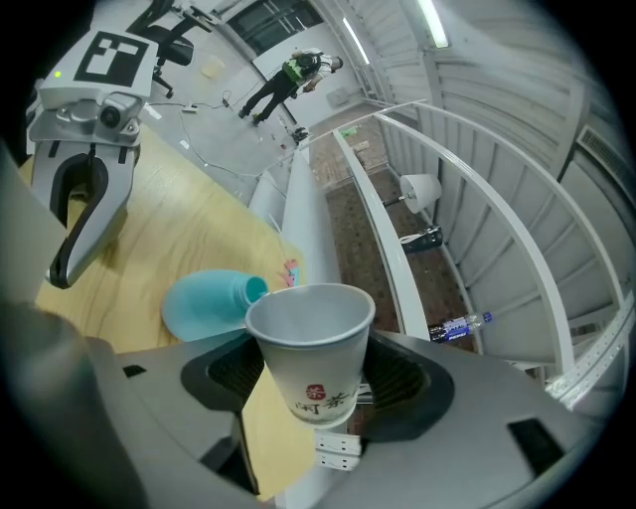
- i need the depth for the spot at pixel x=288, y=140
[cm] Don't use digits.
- two hundred ninety-nine centimetres
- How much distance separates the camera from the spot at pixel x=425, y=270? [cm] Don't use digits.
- eighty-eight centimetres
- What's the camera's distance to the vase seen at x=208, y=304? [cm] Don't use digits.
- ten centimetres
